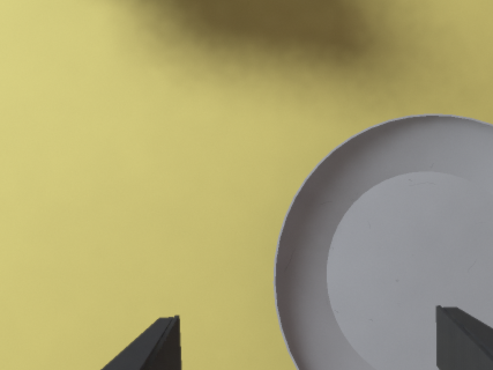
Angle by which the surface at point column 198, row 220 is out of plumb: 90°
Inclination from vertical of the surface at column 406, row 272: 90°
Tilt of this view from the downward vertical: 10°
